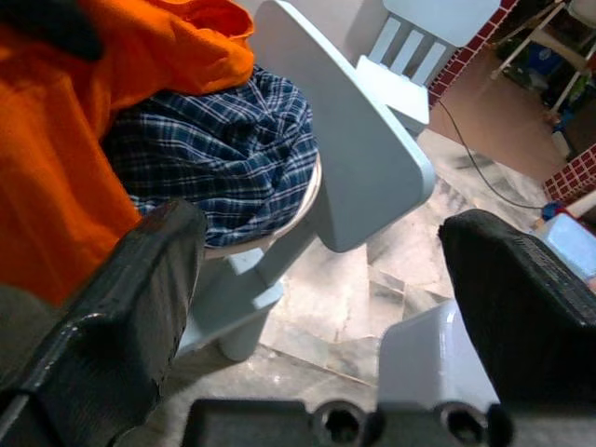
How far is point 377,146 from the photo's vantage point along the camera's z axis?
0.422m

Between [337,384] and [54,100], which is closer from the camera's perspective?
[54,100]

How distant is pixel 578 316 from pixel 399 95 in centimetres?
132.6

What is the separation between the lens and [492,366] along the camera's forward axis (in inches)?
3.14

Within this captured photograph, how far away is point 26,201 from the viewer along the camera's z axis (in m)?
0.219

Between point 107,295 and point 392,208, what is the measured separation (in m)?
0.389

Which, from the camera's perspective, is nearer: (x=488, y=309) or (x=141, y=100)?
(x=488, y=309)

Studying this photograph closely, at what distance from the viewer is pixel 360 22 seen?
1.331 meters

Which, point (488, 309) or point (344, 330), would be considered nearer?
point (488, 309)

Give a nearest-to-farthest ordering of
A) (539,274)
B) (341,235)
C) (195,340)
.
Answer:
(539,274)
(341,235)
(195,340)

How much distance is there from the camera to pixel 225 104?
308mm

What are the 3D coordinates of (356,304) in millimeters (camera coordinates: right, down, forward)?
(165, 235, 1061)

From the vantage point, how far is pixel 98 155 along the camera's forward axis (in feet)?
0.758

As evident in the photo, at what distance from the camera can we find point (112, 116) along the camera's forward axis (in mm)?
280

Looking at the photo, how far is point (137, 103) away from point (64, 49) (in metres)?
0.073

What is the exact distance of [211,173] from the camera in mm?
296

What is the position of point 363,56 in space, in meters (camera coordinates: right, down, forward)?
(0.239, -0.591, 1.358)

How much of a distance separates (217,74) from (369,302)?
896 millimetres

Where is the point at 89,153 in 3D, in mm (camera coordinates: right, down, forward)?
(-125, -41, 229)

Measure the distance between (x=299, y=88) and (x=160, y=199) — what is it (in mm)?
271

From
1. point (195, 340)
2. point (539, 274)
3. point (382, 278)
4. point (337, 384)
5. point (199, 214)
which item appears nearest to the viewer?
point (539, 274)

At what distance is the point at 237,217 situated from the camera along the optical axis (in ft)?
1.018

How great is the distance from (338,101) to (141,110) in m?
0.240
